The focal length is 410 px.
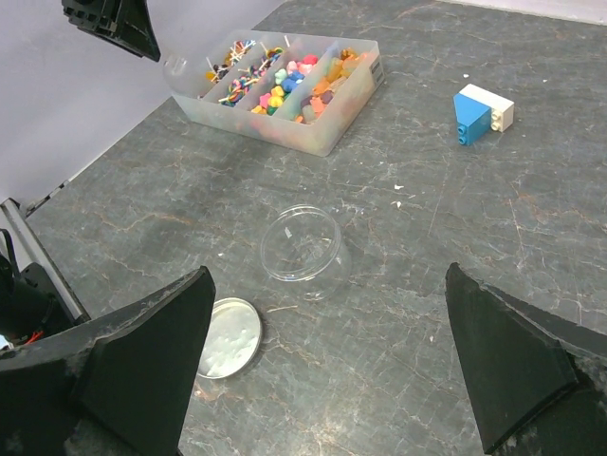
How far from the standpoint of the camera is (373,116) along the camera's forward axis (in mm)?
553

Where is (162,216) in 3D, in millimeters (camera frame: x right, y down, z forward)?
(-194, -17, 585)

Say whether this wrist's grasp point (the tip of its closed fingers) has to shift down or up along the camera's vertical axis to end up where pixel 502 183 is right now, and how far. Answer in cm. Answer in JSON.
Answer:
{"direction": "up", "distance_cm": 6.5}

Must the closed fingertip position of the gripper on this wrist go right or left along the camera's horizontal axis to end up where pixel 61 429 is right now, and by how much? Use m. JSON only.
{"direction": "left", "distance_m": 0.049}

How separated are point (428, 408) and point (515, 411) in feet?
0.884

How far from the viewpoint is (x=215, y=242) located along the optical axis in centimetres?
52.0

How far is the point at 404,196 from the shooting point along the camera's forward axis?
46.0 cm

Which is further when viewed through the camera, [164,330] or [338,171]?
[338,171]

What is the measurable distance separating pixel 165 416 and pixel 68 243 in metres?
0.598

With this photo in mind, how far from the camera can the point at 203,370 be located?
0.424 m

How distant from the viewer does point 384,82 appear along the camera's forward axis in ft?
1.925

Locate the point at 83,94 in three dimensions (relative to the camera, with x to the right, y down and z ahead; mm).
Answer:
(-387, -236, 752)

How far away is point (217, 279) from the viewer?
48.6 centimetres

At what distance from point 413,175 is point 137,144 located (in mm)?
479

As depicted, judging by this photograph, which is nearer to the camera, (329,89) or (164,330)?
(164,330)

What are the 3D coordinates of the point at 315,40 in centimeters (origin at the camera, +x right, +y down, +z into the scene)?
(1.9, -28.2, 61.6)

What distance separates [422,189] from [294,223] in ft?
0.507

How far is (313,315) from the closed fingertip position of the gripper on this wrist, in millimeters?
276

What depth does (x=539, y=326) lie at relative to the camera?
0.086m

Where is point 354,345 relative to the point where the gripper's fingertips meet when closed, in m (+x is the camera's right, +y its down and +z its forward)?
(0.039, 0.093, 0.235)

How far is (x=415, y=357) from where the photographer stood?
14.06 inches

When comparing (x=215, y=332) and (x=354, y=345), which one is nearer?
(x=354, y=345)

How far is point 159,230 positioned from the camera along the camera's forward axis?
570 millimetres

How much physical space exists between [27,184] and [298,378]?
0.650 meters

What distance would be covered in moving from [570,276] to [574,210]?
0.242ft

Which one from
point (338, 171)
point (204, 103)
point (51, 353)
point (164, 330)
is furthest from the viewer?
point (204, 103)

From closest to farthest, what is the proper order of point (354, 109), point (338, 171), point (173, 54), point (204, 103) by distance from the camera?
point (338, 171), point (354, 109), point (204, 103), point (173, 54)
